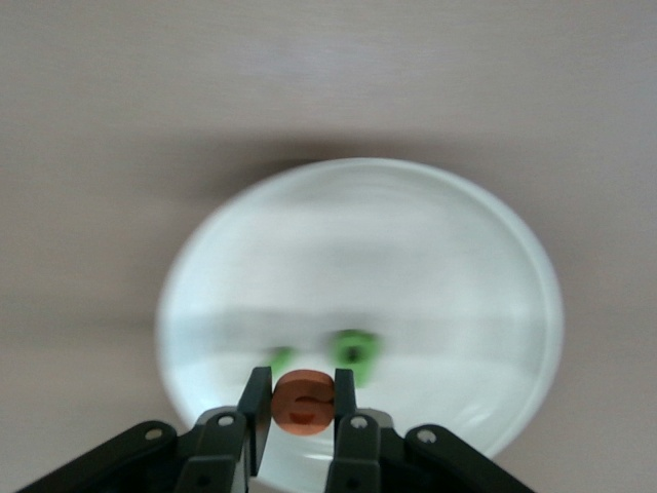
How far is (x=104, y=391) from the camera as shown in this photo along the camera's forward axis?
241mm

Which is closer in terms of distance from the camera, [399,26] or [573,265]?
[399,26]

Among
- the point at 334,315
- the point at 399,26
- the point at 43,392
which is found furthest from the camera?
the point at 43,392

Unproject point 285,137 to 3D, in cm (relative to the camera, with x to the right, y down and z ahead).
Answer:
(-2.2, -5.4, 19.1)

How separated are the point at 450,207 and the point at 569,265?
0.078m

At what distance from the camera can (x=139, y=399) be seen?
24.2 cm

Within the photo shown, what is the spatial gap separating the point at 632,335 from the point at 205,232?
0.239 m

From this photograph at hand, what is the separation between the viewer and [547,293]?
0.189m

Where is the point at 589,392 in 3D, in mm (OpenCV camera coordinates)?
(155, 87, 236)

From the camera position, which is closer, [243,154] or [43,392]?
[243,154]

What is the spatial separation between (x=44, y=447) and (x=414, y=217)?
0.903 ft

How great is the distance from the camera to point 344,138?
19.1 cm

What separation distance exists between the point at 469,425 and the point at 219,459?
0.582ft

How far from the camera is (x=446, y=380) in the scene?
22.9cm

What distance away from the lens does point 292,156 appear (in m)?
0.194

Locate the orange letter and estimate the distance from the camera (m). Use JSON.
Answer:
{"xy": [304, 403], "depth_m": 0.149}

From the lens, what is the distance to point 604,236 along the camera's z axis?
8.10 inches

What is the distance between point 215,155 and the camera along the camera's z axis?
0.639ft

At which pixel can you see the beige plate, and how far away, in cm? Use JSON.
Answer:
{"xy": [512, 258], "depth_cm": 19.3}
